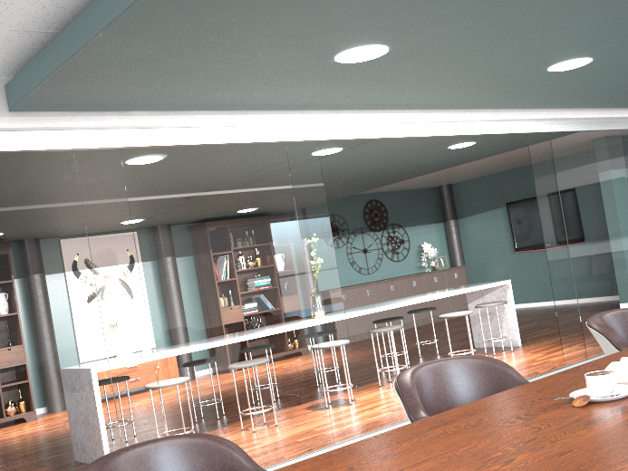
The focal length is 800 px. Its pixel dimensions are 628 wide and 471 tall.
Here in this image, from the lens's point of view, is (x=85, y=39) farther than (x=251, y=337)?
No

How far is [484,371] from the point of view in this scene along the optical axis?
2.47m

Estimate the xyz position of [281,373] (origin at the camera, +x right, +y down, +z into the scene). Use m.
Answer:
(-0.18, 0.77, 4.46)

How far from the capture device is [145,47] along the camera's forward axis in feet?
10.0

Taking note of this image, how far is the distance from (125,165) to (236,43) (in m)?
1.18

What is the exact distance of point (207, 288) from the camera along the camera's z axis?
426cm

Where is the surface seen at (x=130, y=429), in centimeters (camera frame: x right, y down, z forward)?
(-90, 95, 389)

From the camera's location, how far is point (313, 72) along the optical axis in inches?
151

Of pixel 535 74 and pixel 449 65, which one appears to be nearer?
pixel 449 65

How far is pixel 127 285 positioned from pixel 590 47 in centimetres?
270

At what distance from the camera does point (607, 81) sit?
5.37 m

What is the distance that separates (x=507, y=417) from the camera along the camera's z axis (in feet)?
5.81

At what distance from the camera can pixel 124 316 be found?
3.96 metres

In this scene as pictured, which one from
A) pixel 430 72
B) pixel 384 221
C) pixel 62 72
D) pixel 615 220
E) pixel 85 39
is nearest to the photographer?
pixel 85 39

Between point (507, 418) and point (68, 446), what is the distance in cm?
257

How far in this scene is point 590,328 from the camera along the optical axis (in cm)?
294

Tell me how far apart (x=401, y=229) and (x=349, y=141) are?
23.9 ft

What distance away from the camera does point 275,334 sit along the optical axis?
14.7 ft

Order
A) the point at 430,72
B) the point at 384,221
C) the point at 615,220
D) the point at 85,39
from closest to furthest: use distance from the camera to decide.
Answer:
the point at 85,39
the point at 430,72
the point at 615,220
the point at 384,221

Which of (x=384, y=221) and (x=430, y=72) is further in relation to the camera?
(x=384, y=221)

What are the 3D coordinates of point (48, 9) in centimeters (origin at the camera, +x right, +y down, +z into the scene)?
(-96, -82, 295)

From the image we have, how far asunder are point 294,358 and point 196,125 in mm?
1396

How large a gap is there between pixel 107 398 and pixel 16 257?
79 centimetres
